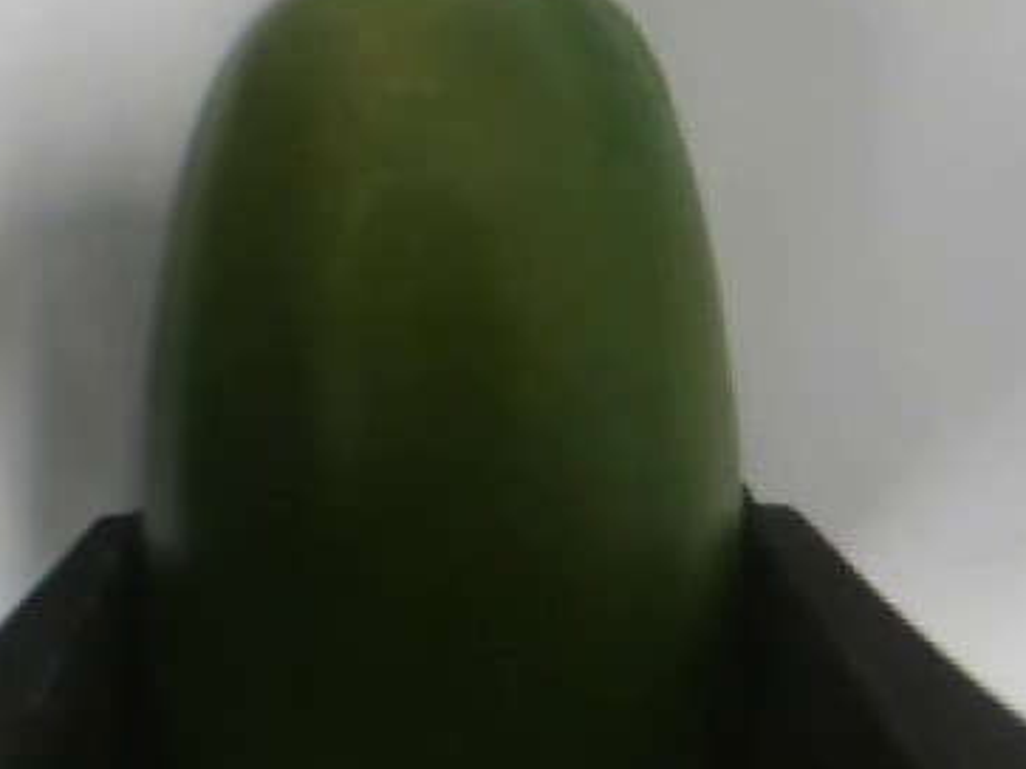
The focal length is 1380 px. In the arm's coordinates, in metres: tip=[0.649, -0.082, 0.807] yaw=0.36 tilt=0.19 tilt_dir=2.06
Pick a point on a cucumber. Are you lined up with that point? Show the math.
Cucumber: pixel (439, 467)
Where the gripper would land: (442, 609)
Error right in the picture ~ 0.000 m
Error up in the picture ~ 0.022 m
Picture right, in the arm's axes = (cos(yaw), sin(yaw)) = (cos(0.36), sin(0.36)) = (0.936, 0.352)
Picture up, in the arm's axes = (-sin(yaw), cos(yaw)) = (-0.352, 0.936)
Move = error right * picture right + error up * picture up = 0.000 * (0.936, 0.352) + 0.022 * (-0.352, 0.936) = (-0.008, 0.021) m
Target = tip + move = (0.649, -0.082) + (-0.008, 0.021) = (0.641, -0.061) m
Distance to move = sqrt((-0.008)**2 + 0.021**2) = 0.022 m
Lined up (within 0.02 m)? 0.022 >= 0.02, so no
